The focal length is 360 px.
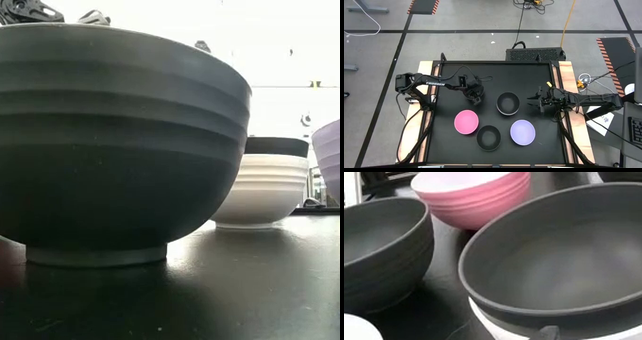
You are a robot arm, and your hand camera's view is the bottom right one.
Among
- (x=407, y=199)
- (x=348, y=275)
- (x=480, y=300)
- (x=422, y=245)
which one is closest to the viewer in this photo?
(x=480, y=300)

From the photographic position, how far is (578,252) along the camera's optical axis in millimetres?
286

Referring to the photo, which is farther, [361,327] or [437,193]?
[437,193]

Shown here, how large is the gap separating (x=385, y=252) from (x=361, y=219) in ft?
0.447

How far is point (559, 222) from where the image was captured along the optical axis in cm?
28.7

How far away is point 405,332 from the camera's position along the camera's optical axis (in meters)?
0.351

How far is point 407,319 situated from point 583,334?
0.237m

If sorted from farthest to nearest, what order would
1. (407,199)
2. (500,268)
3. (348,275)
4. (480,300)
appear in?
1. (407,199)
2. (348,275)
3. (500,268)
4. (480,300)

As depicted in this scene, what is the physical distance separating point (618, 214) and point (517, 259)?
8.6 centimetres

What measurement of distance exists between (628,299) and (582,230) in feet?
0.451

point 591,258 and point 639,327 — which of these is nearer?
point 639,327

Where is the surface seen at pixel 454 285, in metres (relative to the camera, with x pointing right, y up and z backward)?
(-0.038, -0.032, -0.395)

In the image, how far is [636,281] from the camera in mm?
250

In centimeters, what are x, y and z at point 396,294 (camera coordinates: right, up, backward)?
(-8.7, -3.7, -36.5)

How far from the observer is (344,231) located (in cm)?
44.5

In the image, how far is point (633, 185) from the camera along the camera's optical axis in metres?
0.252

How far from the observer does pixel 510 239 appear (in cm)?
27.9

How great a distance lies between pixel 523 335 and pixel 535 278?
0.343ft

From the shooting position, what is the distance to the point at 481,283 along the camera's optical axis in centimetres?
24.4

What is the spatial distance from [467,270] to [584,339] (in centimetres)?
9.0

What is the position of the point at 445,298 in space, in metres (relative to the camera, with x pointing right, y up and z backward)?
(-0.045, -0.043, -0.379)

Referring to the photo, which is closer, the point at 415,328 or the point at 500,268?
the point at 500,268

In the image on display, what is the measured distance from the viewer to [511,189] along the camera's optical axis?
44.3cm
